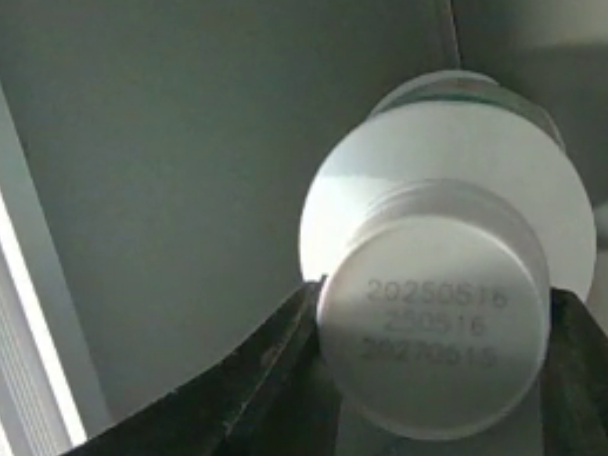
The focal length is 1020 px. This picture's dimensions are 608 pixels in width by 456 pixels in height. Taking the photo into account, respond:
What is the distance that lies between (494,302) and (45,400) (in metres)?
0.097

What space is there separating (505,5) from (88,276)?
10.0 centimetres

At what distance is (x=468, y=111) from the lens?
152 millimetres

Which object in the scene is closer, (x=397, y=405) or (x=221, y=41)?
(x=397, y=405)

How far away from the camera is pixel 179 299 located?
19.5 cm

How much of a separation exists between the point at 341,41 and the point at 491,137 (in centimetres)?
6.8

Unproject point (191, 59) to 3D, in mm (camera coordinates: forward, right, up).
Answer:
(188, -19, 30)

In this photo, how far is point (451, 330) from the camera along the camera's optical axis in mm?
124

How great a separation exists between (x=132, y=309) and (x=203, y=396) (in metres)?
0.090

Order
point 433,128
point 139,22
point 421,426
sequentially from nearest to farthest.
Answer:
point 421,426
point 433,128
point 139,22

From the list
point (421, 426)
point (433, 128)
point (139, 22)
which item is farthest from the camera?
point (139, 22)

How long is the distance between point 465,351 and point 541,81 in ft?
0.340

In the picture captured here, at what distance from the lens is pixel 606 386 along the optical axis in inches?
3.82

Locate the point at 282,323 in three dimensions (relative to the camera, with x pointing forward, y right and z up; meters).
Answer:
(0.126, -0.002, -0.011)

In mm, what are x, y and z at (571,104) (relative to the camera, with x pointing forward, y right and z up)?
(208, 56, 26)

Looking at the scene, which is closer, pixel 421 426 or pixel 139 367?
pixel 421 426

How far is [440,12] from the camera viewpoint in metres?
0.224

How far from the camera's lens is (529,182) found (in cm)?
14.5

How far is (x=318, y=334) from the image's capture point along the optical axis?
12.6cm

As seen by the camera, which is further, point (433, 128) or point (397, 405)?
point (433, 128)

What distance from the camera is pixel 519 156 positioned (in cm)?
14.6

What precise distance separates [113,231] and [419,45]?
0.262 feet

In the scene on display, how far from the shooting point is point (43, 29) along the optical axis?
0.170 meters
